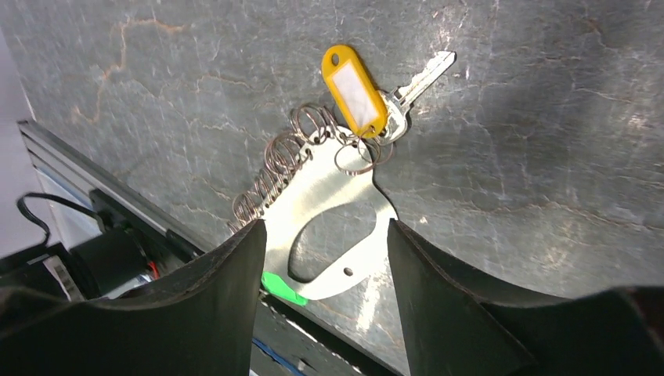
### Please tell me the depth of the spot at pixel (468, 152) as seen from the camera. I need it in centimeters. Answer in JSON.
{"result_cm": 15.1}

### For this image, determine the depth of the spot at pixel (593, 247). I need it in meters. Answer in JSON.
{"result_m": 0.137}

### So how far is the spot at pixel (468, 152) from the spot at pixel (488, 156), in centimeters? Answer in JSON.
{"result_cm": 0.9}

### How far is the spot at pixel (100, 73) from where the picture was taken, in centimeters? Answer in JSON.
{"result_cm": 30.9}

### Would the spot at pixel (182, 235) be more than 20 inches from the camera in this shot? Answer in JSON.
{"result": false}

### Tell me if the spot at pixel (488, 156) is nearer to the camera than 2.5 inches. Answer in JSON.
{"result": false}

